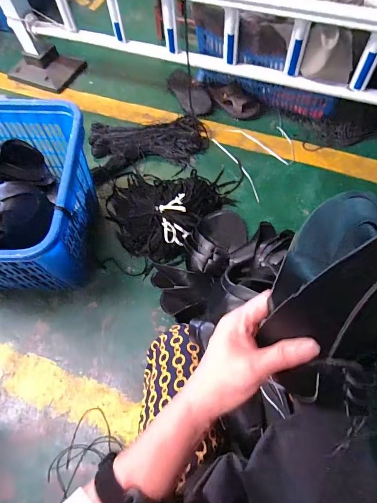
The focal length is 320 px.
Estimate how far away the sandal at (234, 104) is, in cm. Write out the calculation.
Opposite edges: (212, 84), (254, 118)
Physical size ≈ 23.7 cm
Size in the image = √((254 − 212)² + (118 − 84)²) = 54 px
Depth = focal length × physical size ÷ size in the image = 320 × 23.7 ÷ 54 = 140.4 cm
